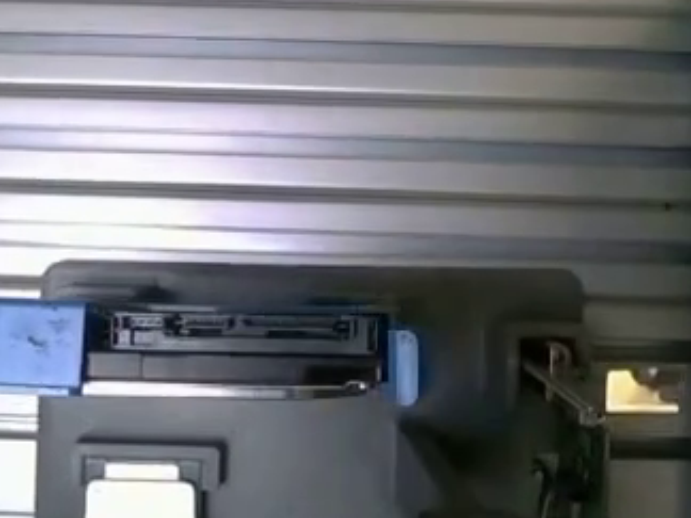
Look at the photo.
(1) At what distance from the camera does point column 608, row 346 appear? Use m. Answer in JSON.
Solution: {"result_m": 0.351}
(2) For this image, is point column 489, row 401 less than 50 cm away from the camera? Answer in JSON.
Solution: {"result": true}
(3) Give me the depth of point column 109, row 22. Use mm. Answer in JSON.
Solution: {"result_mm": 344}
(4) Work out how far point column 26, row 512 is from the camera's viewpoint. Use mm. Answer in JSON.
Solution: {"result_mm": 338}
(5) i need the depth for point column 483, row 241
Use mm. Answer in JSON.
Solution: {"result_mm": 350}
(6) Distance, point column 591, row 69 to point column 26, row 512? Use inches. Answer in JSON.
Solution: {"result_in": 11.7}
